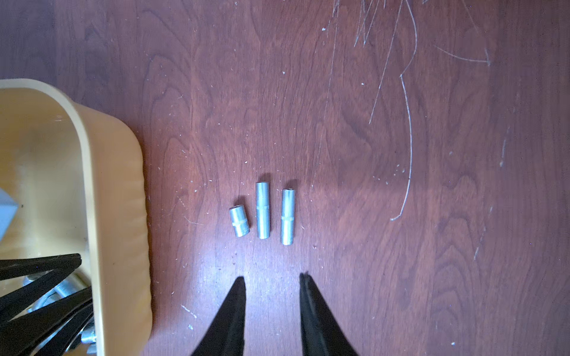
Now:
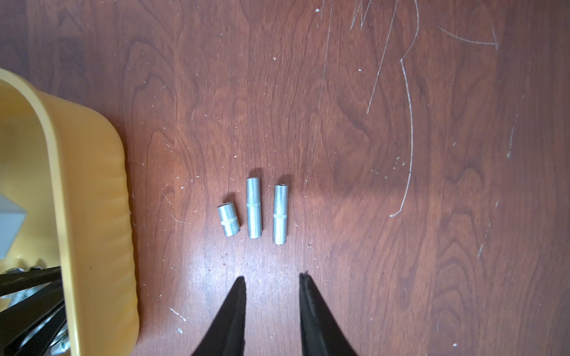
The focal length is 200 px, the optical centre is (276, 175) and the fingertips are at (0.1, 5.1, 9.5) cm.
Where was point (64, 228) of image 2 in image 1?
[94, 227]
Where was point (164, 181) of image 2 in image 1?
[179, 184]
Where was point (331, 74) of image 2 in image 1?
[336, 87]
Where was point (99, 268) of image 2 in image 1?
[120, 265]
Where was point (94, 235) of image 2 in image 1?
[117, 234]
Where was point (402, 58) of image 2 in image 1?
[401, 74]
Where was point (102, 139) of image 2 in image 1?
[124, 145]
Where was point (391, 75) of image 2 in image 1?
[391, 89]
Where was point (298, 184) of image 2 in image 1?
[304, 189]
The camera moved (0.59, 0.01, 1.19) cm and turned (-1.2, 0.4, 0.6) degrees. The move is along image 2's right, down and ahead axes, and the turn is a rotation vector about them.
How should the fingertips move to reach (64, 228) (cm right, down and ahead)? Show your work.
Same point in image 1: (94, 227)
Lens distortion: small
With the camera's turn undone = (94, 227) rotated by (1.2, -0.4, -0.6) degrees = (93, 225)
Parallax in x = 93 - 64 = 29 px
Pixels from centre = 93 - 276 = -183 px
Depth = (focal length × move right - pixels from centre × move ahead) / parallax = (200 × 0.59 - (-183) × 1.19) / 29 = (118 - (-217.77)) / 29 = 335.77 / 29 = 11.6 cm
Right of the camera ≈ -12.3 cm
Down from the camera ≈ 2.9 cm
From the fingertips = (right, down, depth) - fingertips = (-12.3, 2.9, 11.6) - (0.1, 5.1, 9.5) = (-12.4, -2.2, 2.1) cm
Is that point where the fingertips would close? no
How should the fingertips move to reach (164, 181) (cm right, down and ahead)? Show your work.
Same point in image 1: (179, 184)
Lens distortion: small
With the camera's turn undone = (179, 184) rotated by (1.2, -0.4, -0.6) degrees = (177, 181)
Parallax in x = 177 - 164 = 13 px
Pixels from centre = 177 - 276 = -99 px
Depth = (focal length × move right - pixels from centre × move ahead) / parallax = (200 × 0.59 - (-99) × 1.19) / 13 = (118 - (-117.81)) / 13 = 235.81 / 13 = 18.1 cm
Right of the camera = (x - centre x) × depth / focal length = (164 - 276) × 18.1 / 200 = -10.1 cm
Down from the camera = (y - centre y) × depth / focal length = (181 - 175) × 18.1 / 200 = 0.5 cm
From the fingertips = (right, down, depth) - fingertips = (-10.1, 0.5, 18.1) - (0.1, 5.1, 9.5) = (-10.2, -4.6, 8.6) cm
Is that point where the fingertips would close? no
